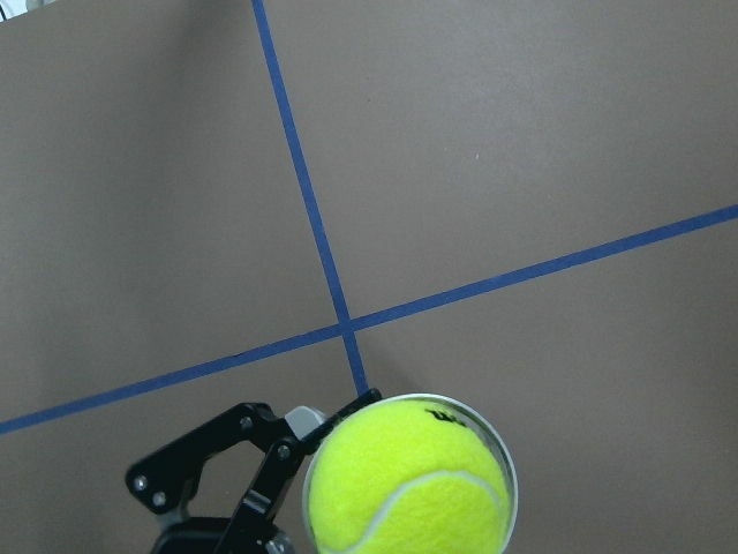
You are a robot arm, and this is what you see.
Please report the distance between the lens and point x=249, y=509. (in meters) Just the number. 0.222
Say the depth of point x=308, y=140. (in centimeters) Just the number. 46.9
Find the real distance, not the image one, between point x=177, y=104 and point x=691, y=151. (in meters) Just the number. 0.444
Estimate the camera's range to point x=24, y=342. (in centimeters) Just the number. 47.3
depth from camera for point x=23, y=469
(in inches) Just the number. 17.8
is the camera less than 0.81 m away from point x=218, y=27 Yes
